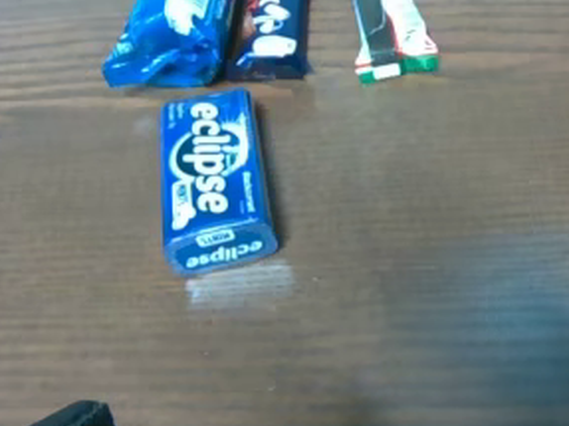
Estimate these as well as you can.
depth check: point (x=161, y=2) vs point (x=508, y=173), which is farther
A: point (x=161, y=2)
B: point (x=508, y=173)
A
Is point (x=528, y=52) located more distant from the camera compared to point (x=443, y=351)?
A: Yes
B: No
A
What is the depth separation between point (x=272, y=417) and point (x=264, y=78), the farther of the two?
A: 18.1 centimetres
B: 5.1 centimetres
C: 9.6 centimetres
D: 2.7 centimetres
C
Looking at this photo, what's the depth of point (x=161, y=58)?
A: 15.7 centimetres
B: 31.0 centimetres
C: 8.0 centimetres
B
